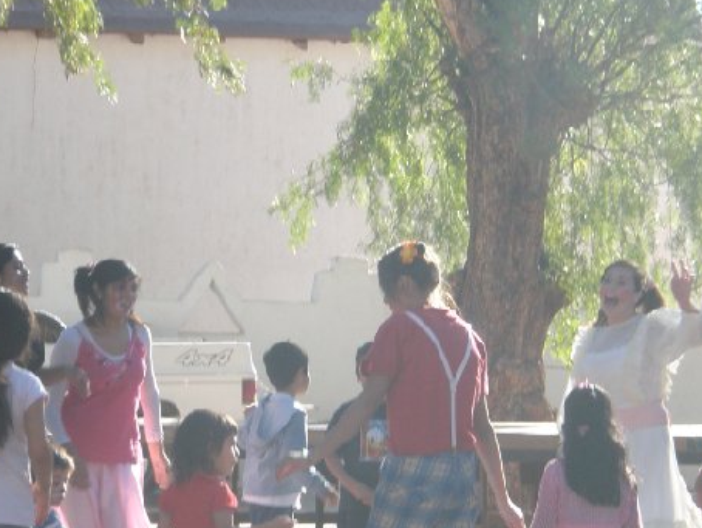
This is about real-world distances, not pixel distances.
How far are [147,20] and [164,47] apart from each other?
790 millimetres

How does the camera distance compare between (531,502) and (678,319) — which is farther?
(531,502)

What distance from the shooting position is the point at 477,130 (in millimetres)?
15587

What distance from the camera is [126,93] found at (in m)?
27.1

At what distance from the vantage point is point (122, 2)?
26.6m

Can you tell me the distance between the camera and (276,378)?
1063 cm

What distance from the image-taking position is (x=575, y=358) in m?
9.98

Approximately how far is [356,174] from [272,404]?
8.53 meters

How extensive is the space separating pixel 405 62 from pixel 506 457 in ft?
16.2

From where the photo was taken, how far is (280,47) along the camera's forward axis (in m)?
27.2

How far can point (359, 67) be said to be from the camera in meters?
26.9

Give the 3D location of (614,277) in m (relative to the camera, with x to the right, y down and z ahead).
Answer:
(1.20, 0.06, 9.74)

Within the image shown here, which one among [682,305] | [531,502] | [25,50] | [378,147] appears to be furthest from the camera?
[25,50]

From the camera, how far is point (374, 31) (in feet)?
63.0

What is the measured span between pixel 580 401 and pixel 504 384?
7.86m

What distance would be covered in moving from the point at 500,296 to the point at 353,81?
4376 mm

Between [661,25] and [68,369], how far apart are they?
25.2 feet

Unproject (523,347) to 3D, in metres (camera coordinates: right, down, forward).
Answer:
(1.27, 0.62, 15.80)

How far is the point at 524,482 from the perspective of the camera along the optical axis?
602 inches

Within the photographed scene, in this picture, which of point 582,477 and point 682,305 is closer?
point 582,477

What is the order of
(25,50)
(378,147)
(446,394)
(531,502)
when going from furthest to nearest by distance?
(25,50) → (378,147) → (531,502) → (446,394)

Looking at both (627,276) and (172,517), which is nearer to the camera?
(172,517)

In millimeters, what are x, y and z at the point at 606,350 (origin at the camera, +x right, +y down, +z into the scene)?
(1173, 397, 9809)
